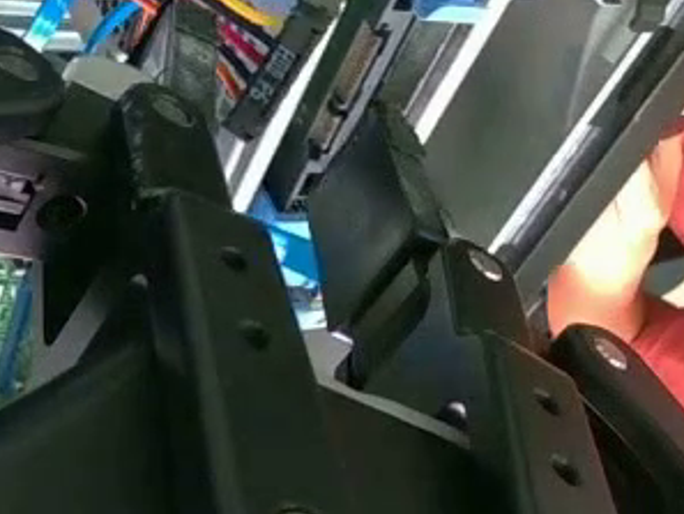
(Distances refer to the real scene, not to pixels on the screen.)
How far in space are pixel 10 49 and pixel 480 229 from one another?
202 millimetres

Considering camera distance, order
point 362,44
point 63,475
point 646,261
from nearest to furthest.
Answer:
1. point 63,475
2. point 362,44
3. point 646,261

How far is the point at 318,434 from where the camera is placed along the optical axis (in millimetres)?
79

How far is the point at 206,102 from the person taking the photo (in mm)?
131

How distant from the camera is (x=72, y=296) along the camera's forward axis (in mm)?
117

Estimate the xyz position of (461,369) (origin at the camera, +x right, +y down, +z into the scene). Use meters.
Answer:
(0.013, 0.012, 0.108)

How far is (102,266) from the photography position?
0.367 ft

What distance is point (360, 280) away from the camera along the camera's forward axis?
14.0 centimetres

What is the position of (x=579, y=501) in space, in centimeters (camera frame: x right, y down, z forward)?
(2.1, 2.2, 9.0)

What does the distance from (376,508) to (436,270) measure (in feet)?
0.16

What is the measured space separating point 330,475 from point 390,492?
0.55 inches

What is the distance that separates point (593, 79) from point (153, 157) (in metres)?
0.17

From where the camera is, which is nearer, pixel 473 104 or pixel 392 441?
pixel 392 441

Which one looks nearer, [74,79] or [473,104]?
[74,79]

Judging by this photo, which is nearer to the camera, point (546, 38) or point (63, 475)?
point (63, 475)

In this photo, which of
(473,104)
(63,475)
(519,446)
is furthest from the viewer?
(473,104)

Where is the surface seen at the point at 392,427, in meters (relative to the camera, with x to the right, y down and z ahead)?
(0.005, 0.017, 0.096)

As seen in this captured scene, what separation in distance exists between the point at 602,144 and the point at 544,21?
44 mm

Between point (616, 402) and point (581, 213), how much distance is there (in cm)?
15.6

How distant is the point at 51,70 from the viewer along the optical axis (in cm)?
11.0

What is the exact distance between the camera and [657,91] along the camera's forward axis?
9.39 inches

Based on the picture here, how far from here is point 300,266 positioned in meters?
0.25

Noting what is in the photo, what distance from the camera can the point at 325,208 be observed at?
158mm
